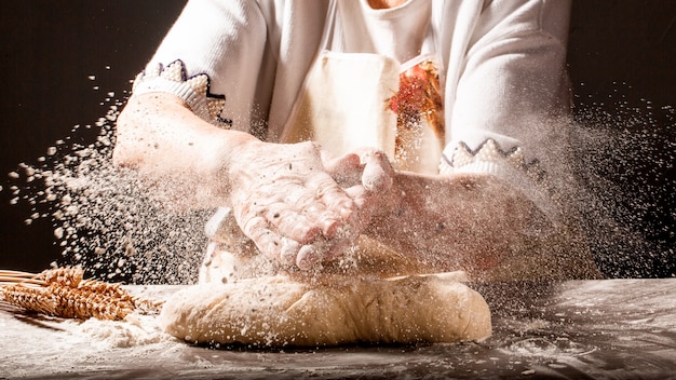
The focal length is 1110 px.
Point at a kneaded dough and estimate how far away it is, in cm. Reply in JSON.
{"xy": [328, 311], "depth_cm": 104.7}
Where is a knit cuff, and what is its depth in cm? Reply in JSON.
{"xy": [184, 90], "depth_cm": 138.3}
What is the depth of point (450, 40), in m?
1.444
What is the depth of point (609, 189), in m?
1.759
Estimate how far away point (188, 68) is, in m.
1.407
